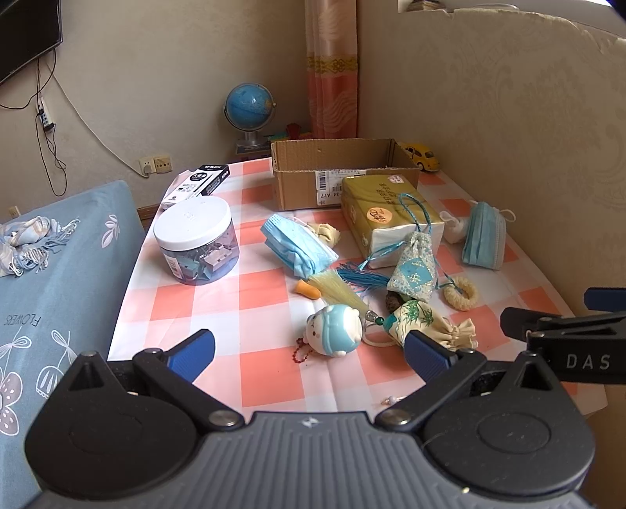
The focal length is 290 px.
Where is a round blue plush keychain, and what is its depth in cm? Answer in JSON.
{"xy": [335, 329], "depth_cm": 23.6}
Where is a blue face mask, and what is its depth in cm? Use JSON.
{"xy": [297, 247], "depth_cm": 32.3}
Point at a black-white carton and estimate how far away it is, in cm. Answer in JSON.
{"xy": [198, 184], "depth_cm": 50.2}
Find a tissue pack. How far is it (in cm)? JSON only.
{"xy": [387, 212], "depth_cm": 32.9}
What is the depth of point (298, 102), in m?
1.258
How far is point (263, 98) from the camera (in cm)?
106.0
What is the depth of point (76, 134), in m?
1.026
